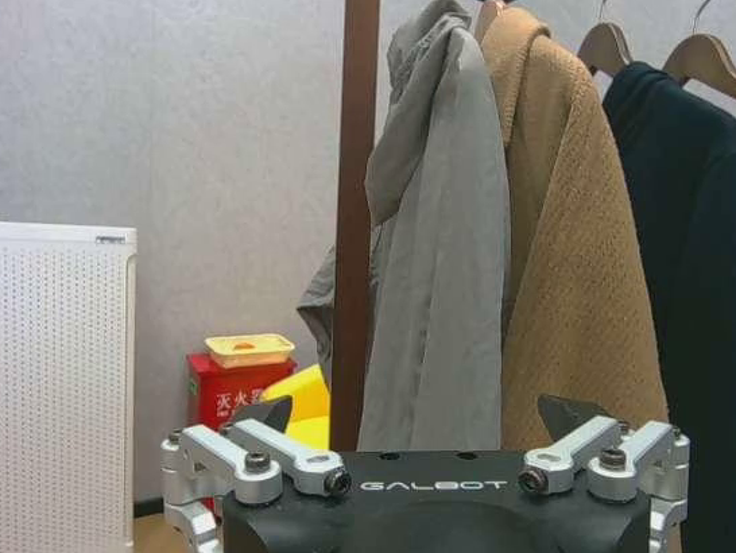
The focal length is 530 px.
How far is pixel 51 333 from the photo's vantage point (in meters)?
1.019

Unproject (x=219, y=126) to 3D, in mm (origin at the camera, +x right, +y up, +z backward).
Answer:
(-393, 397, -1426)

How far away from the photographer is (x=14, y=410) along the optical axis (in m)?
1.005

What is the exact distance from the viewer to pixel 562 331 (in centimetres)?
32.3

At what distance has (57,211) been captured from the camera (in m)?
1.265

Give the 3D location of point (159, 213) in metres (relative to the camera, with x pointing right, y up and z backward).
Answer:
(-0.532, 0.160, -1.382)

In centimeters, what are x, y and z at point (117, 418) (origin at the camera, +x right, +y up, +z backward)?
(-50.8, -29.0, -109.3)

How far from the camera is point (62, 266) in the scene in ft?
3.329

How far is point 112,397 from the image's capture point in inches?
42.70

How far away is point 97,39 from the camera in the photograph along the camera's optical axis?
1.262 m

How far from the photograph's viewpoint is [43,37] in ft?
3.981

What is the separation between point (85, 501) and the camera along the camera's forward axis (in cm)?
109.3

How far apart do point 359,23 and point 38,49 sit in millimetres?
1104
